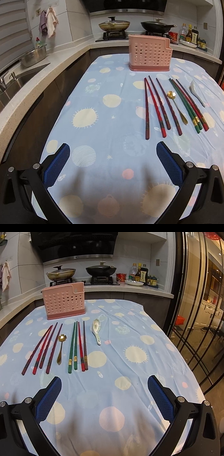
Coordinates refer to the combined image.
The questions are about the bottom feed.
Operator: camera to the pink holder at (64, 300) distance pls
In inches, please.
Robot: The camera is separated from the pink holder at (64, 300) by 15.6 inches.
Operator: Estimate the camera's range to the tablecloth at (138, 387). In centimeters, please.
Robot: Measured from the camera, the tablecloth at (138, 387) is 20.5 centimeters away.
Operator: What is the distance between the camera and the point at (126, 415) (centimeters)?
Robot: The range from the camera to the point at (126, 415) is 15.7 centimeters.
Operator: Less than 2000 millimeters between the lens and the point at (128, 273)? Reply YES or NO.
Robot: YES
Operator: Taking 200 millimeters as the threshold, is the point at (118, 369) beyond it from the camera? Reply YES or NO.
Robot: YES
